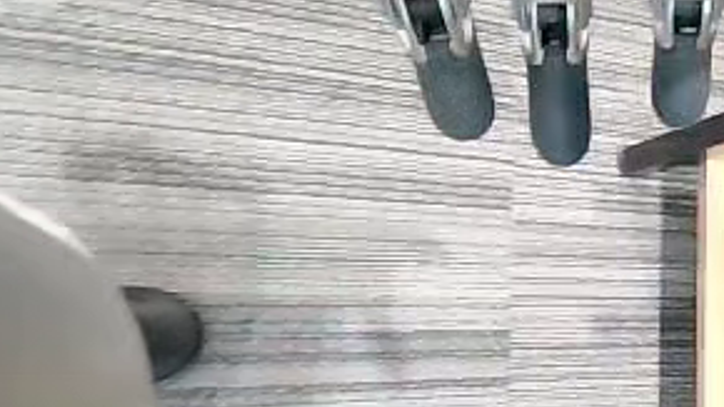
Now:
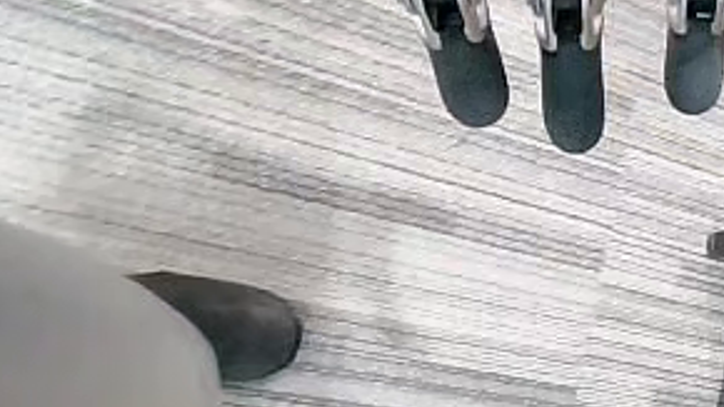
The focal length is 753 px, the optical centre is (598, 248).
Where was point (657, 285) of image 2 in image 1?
[574, 213]
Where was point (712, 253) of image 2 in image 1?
[625, 170]
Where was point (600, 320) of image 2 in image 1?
[520, 258]
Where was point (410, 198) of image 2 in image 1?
[289, 166]
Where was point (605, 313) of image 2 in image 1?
[524, 250]
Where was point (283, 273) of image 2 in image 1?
[164, 266]
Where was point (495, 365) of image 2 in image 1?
[418, 322]
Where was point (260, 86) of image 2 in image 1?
[99, 74]
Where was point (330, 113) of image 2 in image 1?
[184, 91]
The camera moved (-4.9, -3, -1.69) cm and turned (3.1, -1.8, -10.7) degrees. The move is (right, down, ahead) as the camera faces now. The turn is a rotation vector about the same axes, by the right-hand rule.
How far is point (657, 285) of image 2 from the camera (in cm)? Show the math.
Match in image 1: (574, 213)
Lens distortion: small
Corrected for the turn = (574, 213) rotated by (-3.1, 1.8, 10.7) degrees = (601, 252)
Shift in x = 601 - 657 = -56 px
Pixels from centre = 601 - 598 = 3 px
Depth = (focal length * move right - pixels from centre * move ahead) / shift = (753 * (-4.9) - 3 * (-1.69)) / (-56) = (-3689.7 - (-5.07)) / (-56) = -3684.63 / (-56) = 65.8 cm
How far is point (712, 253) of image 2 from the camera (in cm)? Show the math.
Match in image 1: (625, 170)
Lens distortion: small
Corrected for the turn = (625, 170) rotated by (-3.1, 1.8, 10.7) degrees = (659, 219)
Shift in x = 659 - 712 = -53 px
Pixels from centre = 659 - 598 = 61 px
Depth = (focal length * move right - pixels from centre * move ahead) / shift = (753 * (-4.9) - 61 * (-1.69)) / (-53) = (-3689.7 - (-103.09)) / (-53) = -3586.61 / (-53) = 67.7 cm
